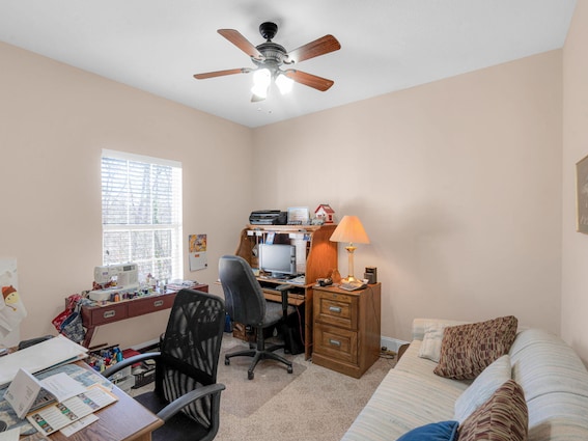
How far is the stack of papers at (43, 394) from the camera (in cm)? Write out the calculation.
Edge pixels: (12, 410), (78, 381)
Physical size ≈ 25.8 cm
Size in pixels = √((78 - 12)² + (410 - 381)²) = 72 px
Focal length ≈ 310 px
Depth = focal length × physical size / size in pixels = 310 × 25.8 / 72 = 111.1 cm
